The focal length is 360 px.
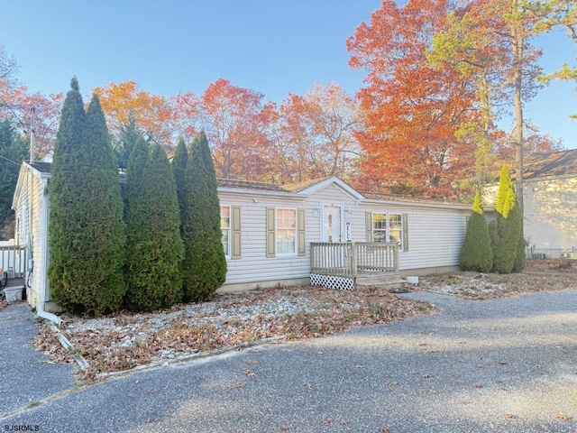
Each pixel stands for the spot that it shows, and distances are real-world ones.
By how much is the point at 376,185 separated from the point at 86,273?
17.9 metres

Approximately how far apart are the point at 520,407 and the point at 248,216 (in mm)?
7690

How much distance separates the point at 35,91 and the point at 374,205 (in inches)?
812

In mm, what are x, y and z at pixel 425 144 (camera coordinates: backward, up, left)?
(-18688, 3708, -7066)

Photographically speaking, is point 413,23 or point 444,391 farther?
point 413,23

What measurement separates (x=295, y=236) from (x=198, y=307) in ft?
13.3

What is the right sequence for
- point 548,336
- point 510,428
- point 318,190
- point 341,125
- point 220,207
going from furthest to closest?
point 341,125, point 318,190, point 220,207, point 548,336, point 510,428

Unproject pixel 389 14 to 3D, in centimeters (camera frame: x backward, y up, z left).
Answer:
(-1983, 1106, -557)

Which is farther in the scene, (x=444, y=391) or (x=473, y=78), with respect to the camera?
(x=473, y=78)

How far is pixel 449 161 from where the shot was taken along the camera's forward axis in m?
20.1

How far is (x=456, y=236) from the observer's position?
14641 millimetres

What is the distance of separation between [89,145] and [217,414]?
5.95 metres

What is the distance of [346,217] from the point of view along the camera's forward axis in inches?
464

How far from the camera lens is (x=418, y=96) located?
18875 mm

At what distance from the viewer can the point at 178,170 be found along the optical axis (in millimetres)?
8453

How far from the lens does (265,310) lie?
705 cm

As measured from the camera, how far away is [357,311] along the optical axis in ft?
22.9

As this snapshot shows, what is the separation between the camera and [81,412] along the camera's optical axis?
10.2ft

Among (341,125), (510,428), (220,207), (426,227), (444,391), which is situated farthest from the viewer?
(341,125)

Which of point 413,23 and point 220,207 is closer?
point 220,207

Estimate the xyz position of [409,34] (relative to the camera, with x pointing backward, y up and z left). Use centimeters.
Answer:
(-1973, 993, -662)

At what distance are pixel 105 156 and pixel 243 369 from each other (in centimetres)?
520

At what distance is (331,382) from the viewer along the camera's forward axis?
12.3 ft
